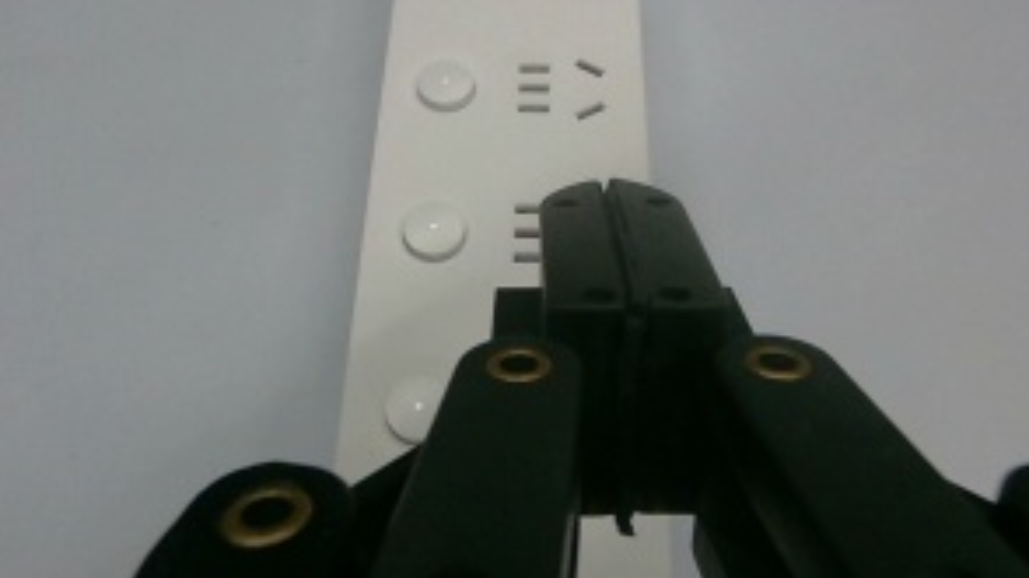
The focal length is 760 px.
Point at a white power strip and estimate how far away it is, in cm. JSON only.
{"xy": [509, 96], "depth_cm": 19.6}
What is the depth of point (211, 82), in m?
0.23
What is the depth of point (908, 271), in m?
0.21
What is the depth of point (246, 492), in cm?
6.2
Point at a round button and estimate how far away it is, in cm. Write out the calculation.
Position in the image: (432, 229)
Edges: (413, 253), (455, 210)
Size in the image = √((455 − 413)² + (253 − 210)²) = 60 px
Physical size ≈ 1.4 cm
Depth = focal length × physical size / size in the image = 760 × 1.4 / 60 = 17.7 cm
